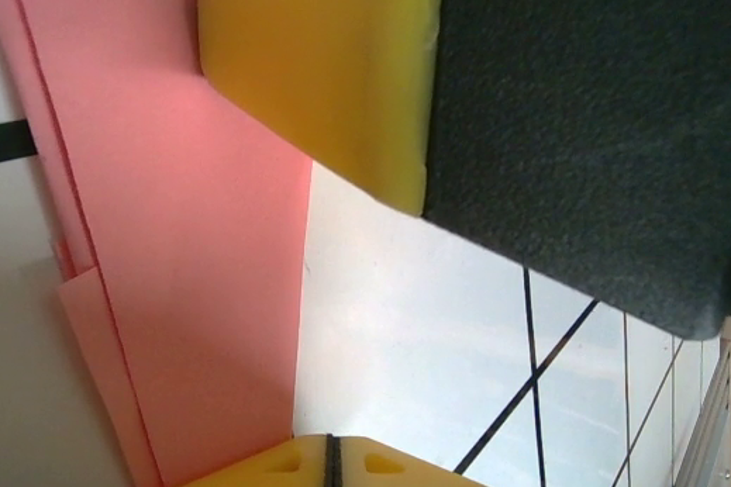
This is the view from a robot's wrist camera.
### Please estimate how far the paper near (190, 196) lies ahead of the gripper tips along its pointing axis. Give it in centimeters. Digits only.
0.5

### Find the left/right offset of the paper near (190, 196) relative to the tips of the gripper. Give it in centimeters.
left 2.0

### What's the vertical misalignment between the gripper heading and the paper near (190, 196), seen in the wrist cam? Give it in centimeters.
up 4.5

